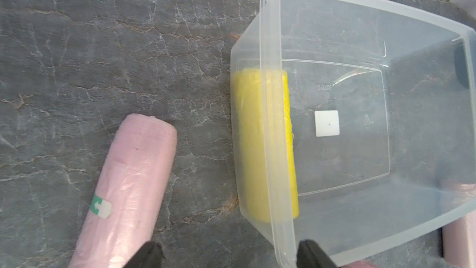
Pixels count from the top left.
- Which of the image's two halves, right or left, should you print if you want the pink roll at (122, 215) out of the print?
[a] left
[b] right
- [b] right
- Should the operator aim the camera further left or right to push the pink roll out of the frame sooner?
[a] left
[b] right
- [b] right
